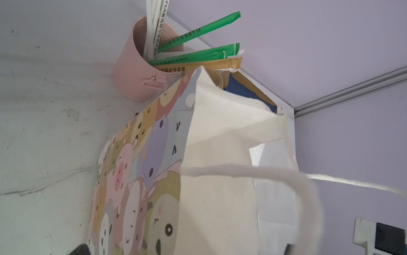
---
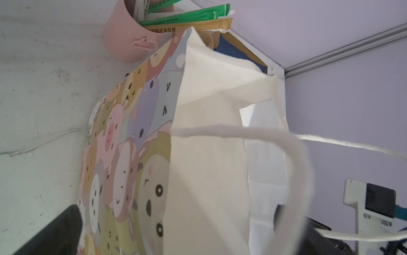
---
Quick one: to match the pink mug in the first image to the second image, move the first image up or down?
up
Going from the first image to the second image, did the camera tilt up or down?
down
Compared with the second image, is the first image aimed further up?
yes
